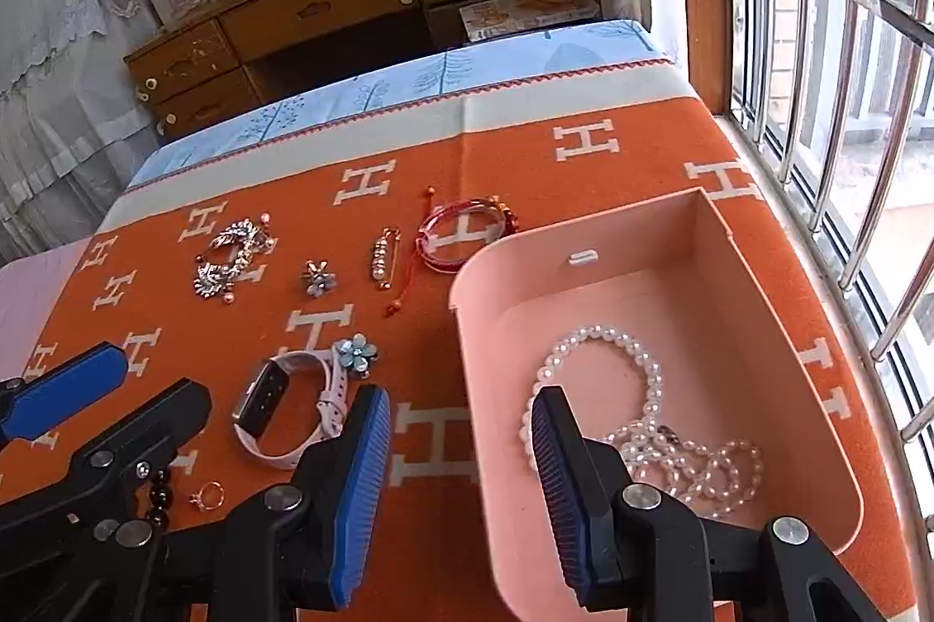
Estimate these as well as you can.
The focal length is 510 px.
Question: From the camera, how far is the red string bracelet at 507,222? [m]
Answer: 0.305

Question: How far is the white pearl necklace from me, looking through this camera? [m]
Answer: 0.183

